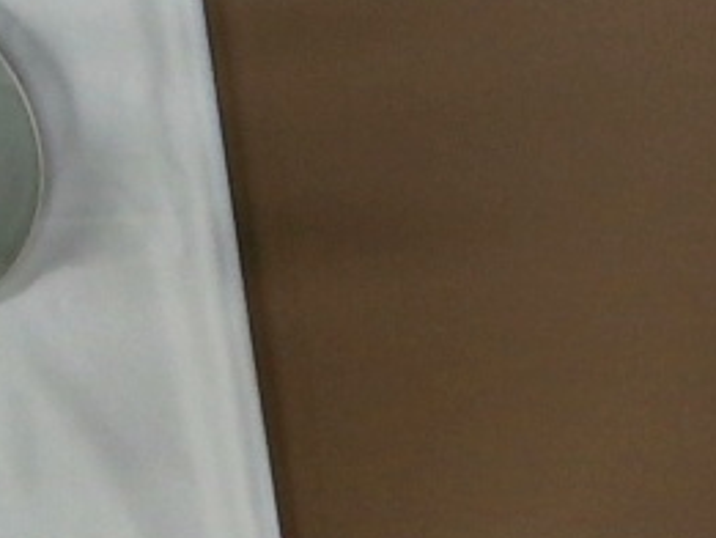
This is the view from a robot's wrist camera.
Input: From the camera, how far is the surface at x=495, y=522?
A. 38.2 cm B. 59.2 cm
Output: B.
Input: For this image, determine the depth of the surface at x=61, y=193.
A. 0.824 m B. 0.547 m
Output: B.
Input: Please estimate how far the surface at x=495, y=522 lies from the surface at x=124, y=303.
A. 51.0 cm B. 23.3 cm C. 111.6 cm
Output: B.
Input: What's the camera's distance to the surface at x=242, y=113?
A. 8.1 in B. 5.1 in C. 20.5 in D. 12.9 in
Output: C.
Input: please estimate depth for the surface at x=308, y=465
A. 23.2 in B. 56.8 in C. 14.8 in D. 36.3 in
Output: A.
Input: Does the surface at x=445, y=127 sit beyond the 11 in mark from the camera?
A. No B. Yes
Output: B.
